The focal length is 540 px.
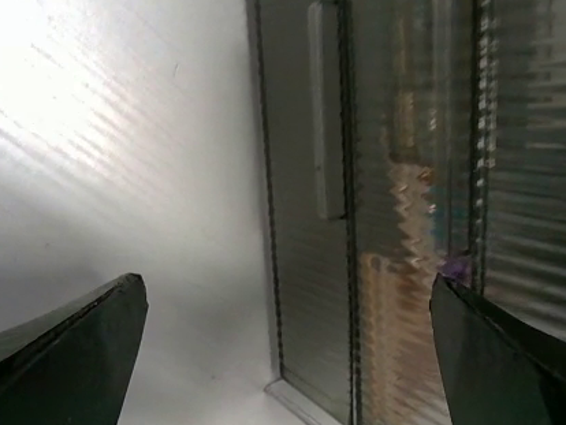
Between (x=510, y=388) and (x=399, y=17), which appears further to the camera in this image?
(x=399, y=17)

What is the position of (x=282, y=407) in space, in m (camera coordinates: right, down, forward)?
(0.000, 0.092, 0.250)

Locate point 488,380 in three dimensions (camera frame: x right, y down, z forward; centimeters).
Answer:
(4.0, 3.3, 10.1)

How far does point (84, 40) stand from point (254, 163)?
77 millimetres

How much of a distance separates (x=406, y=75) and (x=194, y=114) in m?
0.085

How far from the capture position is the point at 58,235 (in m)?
0.184

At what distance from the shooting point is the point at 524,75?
0.391 feet

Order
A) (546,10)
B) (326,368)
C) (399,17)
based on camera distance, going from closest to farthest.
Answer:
(546,10)
(399,17)
(326,368)

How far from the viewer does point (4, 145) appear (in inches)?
6.72

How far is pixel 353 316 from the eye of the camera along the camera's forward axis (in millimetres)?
191

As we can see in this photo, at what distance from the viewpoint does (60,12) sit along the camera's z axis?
17.4 cm

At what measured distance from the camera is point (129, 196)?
195 millimetres

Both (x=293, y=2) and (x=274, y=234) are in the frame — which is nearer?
(x=293, y=2)

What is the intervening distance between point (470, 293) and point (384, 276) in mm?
48

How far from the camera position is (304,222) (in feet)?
0.670

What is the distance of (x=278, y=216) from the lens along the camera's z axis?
21.8 centimetres

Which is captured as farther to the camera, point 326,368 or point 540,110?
point 326,368

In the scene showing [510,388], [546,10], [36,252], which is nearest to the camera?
[510,388]

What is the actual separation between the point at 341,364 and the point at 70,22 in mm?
152

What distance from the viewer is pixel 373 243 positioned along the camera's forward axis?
0.176 meters

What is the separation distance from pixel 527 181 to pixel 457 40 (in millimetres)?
41

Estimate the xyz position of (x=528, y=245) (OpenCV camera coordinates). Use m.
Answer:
(0.059, 0.008, 0.125)

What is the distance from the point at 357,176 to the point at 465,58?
0.183ft
